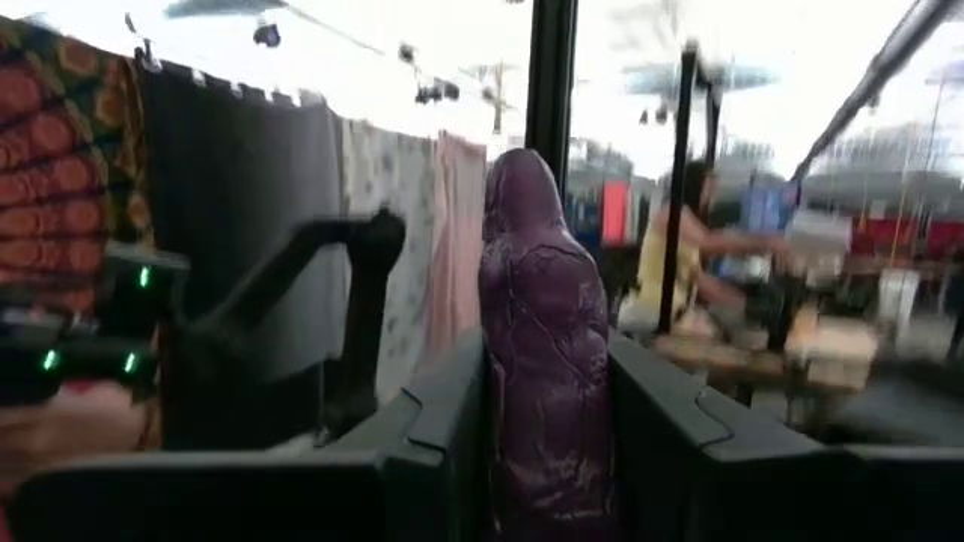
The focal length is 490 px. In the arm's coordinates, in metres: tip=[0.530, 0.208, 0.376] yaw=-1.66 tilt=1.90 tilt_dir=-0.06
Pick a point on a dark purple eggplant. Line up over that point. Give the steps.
Dark purple eggplant: pixel (544, 315)
Going straight down, the gripper lands at: (527, 354)
Error right in the image ≈ 0.001 m
Error up in the image ≈ -0.018 m, ignoring height (the point only appears above the landing spot because of the viewpoint)
Image right, in the arm's axes = (cos(yaw), sin(yaw)) = (cos(-1.66), sin(-1.66)) = (-0.089, -0.996)
Image up, in the arm's axes = (-sin(yaw), cos(yaw)) = (0.996, -0.089)
Move = error right × image right + error up × image up = 0.001 × (-0.089, -0.996) + (-0.018) × (0.996, -0.089) = (-0.018, 0.001) m
New position = tip + move = (0.530, 0.208) + (-0.018, 0.001) = (0.512, 0.209) m
Length of the move = √((-0.018)² + 0.001²) = 0.018 m
Already lined up (within 0.02 m)? 0.018 < 0.02, so yes
